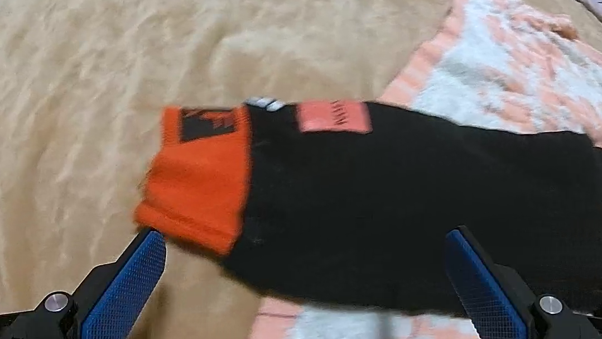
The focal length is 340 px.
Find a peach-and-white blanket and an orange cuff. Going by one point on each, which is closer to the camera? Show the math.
Peach-and-white blanket: at (498, 61), depth ≈ 30.5 cm
Orange cuff: at (197, 190), depth ≈ 15.1 cm
Compare the depths: 15.1 < 30.5
Closer: orange cuff
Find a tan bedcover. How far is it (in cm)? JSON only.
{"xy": [80, 61], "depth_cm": 21.1}
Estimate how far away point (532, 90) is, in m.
0.28
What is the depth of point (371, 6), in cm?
32.0
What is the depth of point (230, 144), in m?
0.18
